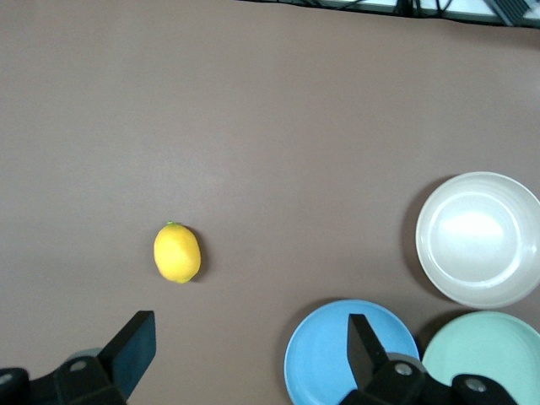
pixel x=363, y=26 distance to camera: 51.8 centimetres
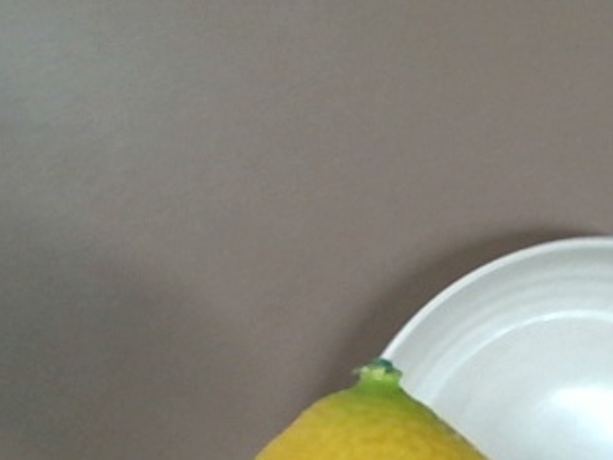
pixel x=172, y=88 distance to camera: 31.3 centimetres
